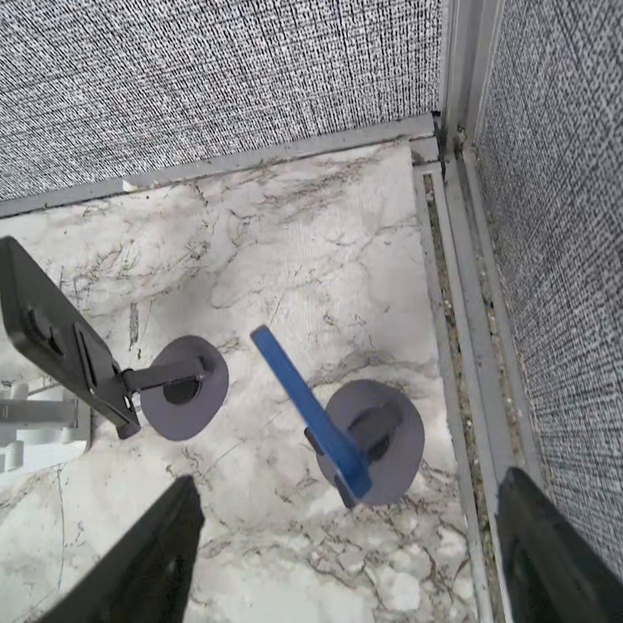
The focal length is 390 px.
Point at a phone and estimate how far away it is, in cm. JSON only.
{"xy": [306, 408], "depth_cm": 13.5}
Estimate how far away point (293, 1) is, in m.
0.318
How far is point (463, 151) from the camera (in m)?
0.402
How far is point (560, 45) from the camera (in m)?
0.205
